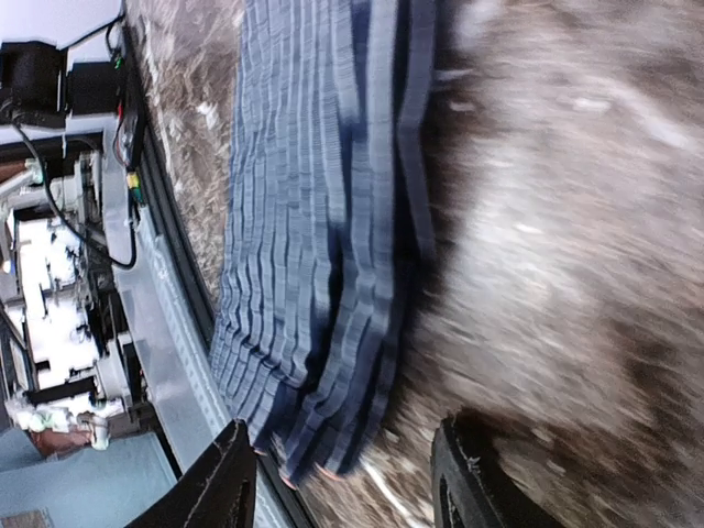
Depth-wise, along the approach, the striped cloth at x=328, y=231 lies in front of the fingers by 0.9in.
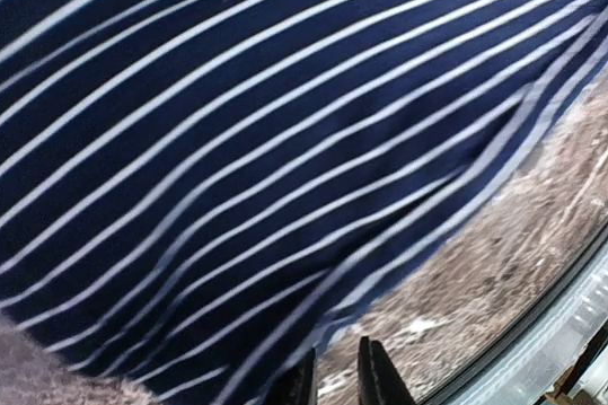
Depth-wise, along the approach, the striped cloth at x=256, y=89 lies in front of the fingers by 0.3in.
